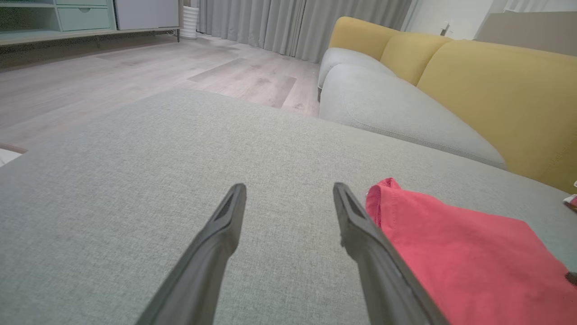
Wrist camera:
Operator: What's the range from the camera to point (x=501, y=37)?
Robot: The estimated depth of point (x=501, y=37) from the camera is 123.6 cm.
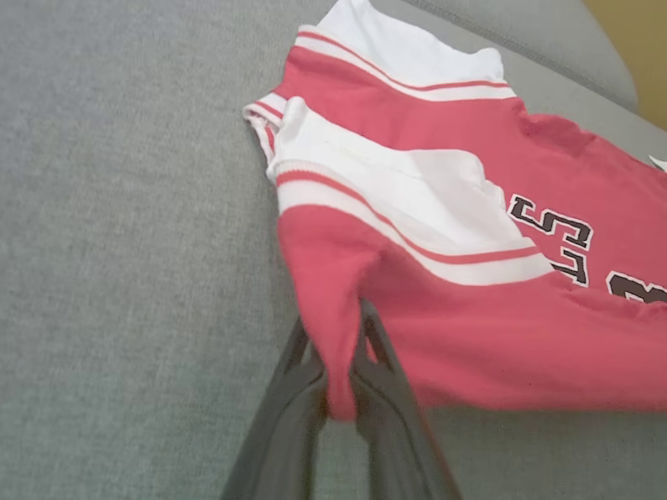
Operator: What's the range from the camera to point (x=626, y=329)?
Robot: The estimated depth of point (x=626, y=329) from the camera is 21.0 cm.
